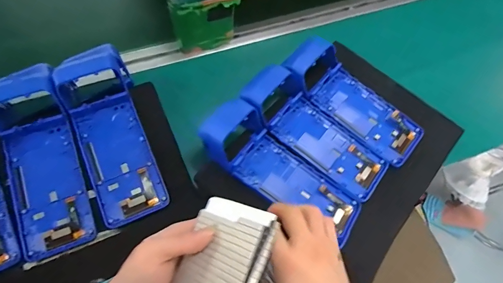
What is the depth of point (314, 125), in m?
0.443
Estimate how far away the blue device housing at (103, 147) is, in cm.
43.8
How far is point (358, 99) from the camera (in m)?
0.475
